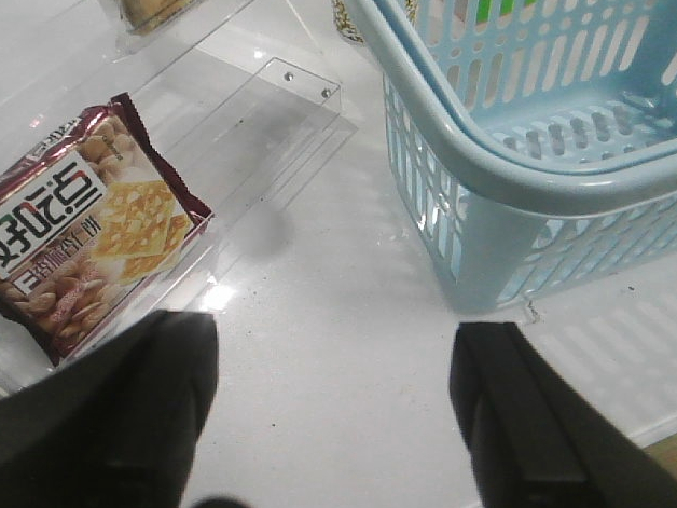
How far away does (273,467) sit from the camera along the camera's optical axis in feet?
1.106

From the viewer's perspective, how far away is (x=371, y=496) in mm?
326

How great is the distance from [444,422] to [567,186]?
0.193m

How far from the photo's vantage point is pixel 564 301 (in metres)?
0.388

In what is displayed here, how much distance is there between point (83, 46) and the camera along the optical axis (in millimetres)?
570

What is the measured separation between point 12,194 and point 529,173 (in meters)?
0.276

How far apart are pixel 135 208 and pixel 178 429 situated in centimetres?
30.1

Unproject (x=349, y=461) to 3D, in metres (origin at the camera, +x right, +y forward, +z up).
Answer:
(0.007, 0.337, -0.129)

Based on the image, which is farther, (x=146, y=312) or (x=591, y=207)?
(x=146, y=312)

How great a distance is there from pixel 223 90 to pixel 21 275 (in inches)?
11.26

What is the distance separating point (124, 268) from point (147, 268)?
0.019 metres

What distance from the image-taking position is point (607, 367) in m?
0.362

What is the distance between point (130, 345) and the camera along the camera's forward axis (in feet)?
0.309

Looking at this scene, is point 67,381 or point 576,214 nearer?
point 67,381

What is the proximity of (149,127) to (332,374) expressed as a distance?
30.2 centimetres

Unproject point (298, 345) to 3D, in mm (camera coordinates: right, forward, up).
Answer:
(-29, 379, -65)

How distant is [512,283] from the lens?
0.338m

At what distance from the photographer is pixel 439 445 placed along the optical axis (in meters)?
0.340

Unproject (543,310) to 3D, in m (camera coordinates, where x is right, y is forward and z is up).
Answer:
(0.148, 0.384, -0.040)

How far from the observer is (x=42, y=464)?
0.067 m

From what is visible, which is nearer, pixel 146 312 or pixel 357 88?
pixel 146 312

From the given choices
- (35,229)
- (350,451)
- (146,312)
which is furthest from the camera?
(146,312)

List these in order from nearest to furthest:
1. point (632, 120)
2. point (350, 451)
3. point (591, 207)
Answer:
point (591, 207) < point (350, 451) < point (632, 120)
